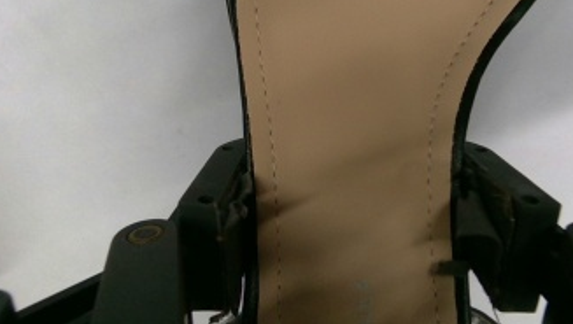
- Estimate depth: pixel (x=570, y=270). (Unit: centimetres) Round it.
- 6 cm
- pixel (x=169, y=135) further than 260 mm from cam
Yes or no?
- No
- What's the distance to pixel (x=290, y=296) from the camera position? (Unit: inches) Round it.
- 3 in
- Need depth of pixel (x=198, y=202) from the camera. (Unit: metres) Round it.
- 0.07 m
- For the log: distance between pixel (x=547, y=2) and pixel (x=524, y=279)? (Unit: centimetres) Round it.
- 9 cm
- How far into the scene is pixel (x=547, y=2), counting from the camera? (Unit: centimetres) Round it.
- 11 cm
